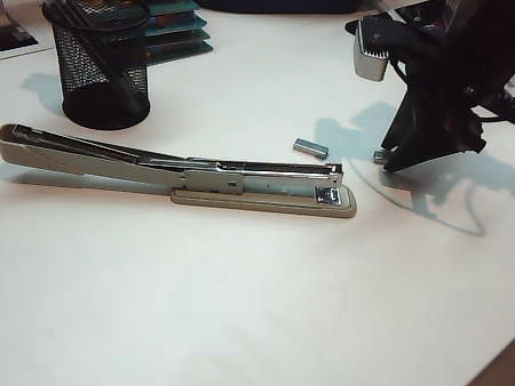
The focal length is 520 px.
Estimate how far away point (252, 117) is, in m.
0.544
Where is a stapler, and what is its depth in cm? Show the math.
Location: (235, 174)
Endpoints: (0, 152), (353, 195)
Span in pixels = sqrt((353 - 0)^2 + (195 - 152)^2) = 356 px
Actual span: about 29.3 cm
Depth = focal length * actual span / span in pixels = 520 * 29.3 / 356 = 42.8 cm
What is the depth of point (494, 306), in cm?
40.2
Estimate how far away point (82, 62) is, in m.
0.463
